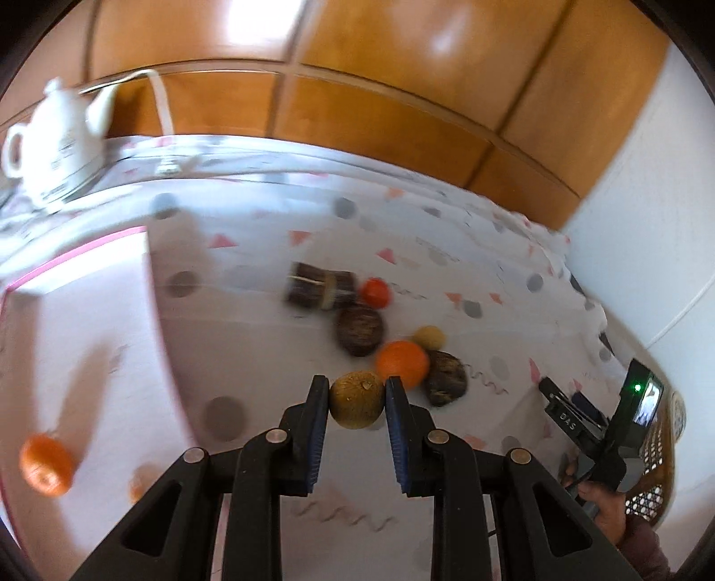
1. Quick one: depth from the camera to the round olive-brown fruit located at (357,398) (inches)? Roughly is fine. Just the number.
4
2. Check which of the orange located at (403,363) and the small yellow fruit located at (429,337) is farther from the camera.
small yellow fruit
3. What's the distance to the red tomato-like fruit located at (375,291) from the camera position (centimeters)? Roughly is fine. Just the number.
25
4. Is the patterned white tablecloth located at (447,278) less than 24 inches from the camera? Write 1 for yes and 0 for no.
1
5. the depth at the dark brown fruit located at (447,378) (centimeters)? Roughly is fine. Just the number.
21
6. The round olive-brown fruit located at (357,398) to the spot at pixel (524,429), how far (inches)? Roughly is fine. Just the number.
9
